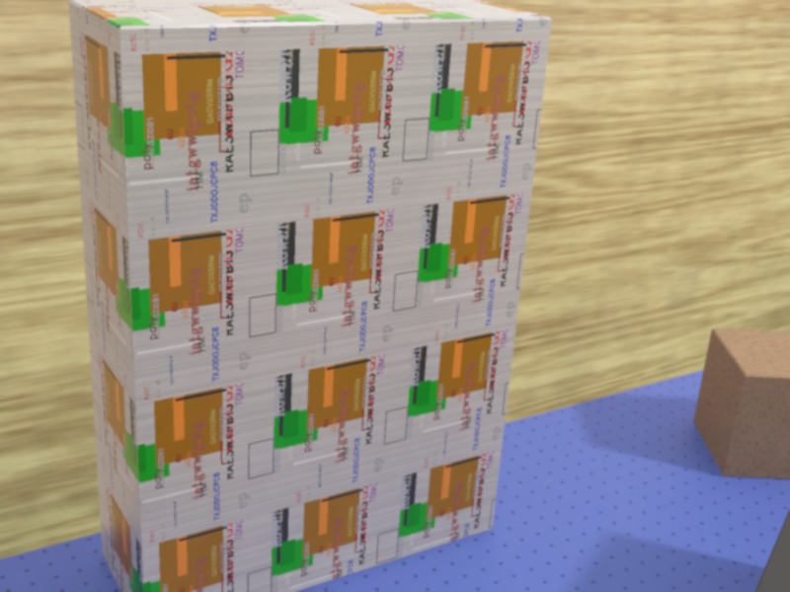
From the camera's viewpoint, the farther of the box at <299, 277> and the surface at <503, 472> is the surface at <503, 472>.
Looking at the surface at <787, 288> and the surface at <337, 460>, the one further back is the surface at <787, 288>.
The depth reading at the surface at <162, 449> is 14.2 inches.
